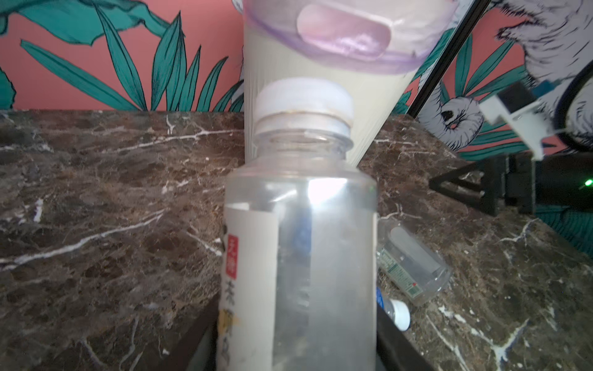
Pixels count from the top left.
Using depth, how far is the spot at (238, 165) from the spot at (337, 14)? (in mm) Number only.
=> 300
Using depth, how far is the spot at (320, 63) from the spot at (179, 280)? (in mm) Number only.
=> 288
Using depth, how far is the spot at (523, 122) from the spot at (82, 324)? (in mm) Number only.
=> 532
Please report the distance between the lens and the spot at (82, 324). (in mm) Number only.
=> 214
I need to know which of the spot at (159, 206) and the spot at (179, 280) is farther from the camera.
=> spot at (159, 206)
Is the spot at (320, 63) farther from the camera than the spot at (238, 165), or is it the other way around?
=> spot at (238, 165)
